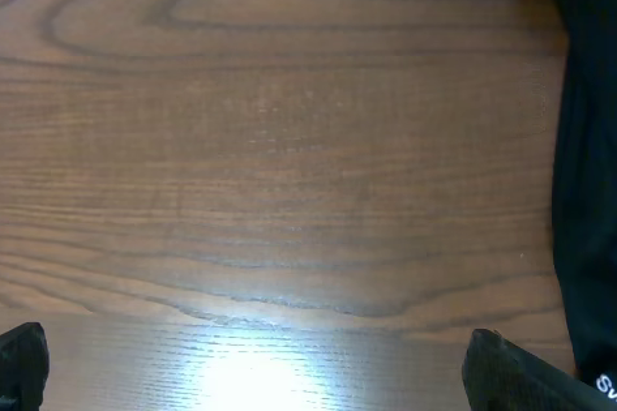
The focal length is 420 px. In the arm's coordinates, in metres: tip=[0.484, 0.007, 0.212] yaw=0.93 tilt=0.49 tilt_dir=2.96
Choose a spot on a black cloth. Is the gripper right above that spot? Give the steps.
Black cloth: pixel (612, 260)
Going straight down, the gripper lands at: (327, 255)
Offset right in the image ≈ 0.171 m
Offset up in the image ≈ 0.004 m
Image right, in the arm's axes = (cos(yaw), sin(yaw)) = (cos(0.93), sin(0.93)) = (0.598, 0.802)
Image up, in the arm's axes = (-sin(yaw), cos(yaw)) = (-0.802, 0.598)
Move = offset right × image right + offset up × image up = 0.171 × (0.598, 0.802) + 0.004 × (-0.802, 0.598) = (0.099, 0.140) m
Goal = tip + move = (0.484, 0.007) + (0.099, 0.140) = (0.583, 0.147) m
Length of the move = √(0.099² + 0.140²) = 0.171 m
Lined up (within 0.02 m)? 0.171 ≥ 0.02, so no
